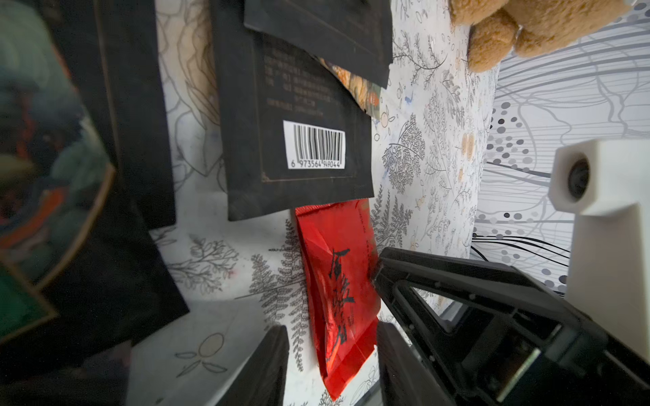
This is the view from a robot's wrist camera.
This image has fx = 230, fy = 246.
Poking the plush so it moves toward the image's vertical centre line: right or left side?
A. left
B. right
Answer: B. right
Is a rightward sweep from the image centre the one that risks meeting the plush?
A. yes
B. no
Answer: A. yes
